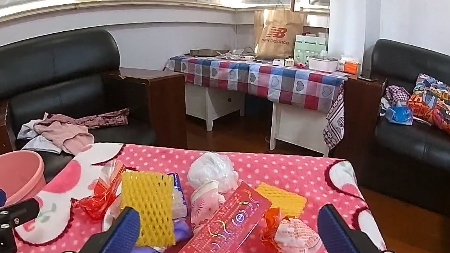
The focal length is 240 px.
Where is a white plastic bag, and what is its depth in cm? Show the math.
Position in the image: (211, 166)
Edge pixels: (189, 168), (238, 176)
Apparent size = sqrt((238 - 189)^2 + (176 - 168)^2) = 50 px
True size: about 6.8 cm
Depth = focal length * true size / apparent size = 240 * 6.8 / 50 = 32.6 cm
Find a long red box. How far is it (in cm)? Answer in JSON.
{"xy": [207, 252], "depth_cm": 20.5}
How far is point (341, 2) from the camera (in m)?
1.392
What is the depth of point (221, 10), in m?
1.981
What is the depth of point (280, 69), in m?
1.252
